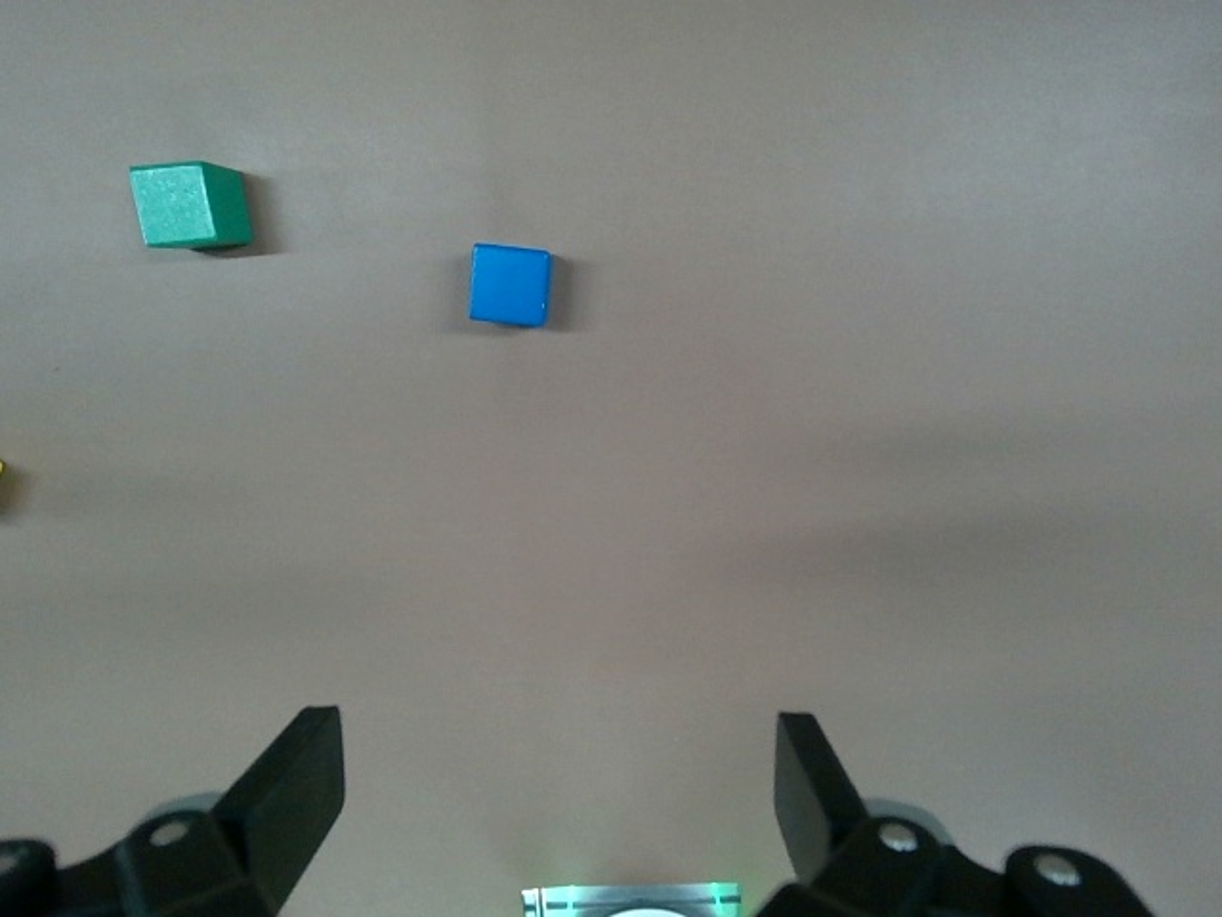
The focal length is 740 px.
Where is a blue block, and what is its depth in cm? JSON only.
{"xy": [510, 285], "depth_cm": 48.4}
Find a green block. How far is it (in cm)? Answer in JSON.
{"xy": [189, 205], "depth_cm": 47.1}
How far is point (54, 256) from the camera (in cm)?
52.5
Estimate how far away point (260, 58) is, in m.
0.495
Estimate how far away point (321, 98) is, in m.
0.501
